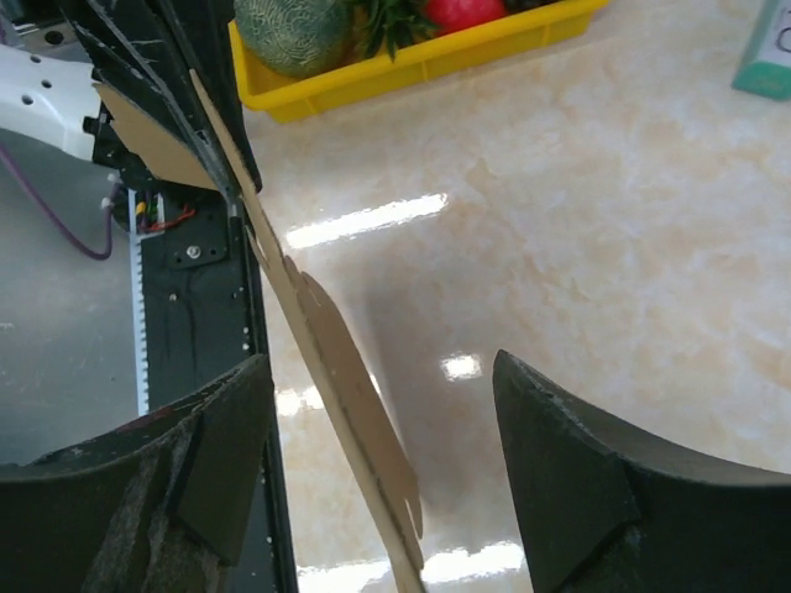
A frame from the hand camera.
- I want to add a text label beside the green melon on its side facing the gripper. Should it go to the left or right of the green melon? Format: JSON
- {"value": "right"}
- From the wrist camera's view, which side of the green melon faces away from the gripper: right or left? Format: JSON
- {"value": "left"}
